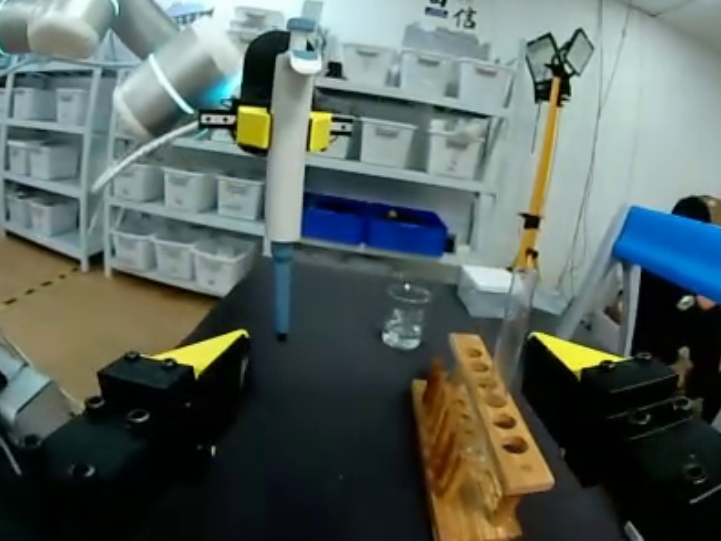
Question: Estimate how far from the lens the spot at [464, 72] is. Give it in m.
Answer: Roughly 1.777 meters from the viewpoint.

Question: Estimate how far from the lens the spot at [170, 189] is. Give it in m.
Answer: Roughly 2.034 meters from the viewpoint.

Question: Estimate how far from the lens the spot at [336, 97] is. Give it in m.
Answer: Roughly 2.217 meters from the viewpoint.

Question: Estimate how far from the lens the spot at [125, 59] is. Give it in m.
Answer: Roughly 1.905 meters from the viewpoint.

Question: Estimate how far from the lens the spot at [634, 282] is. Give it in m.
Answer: Roughly 0.429 meters from the viewpoint.

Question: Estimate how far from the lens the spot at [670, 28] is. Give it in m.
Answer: Roughly 1.954 meters from the viewpoint.

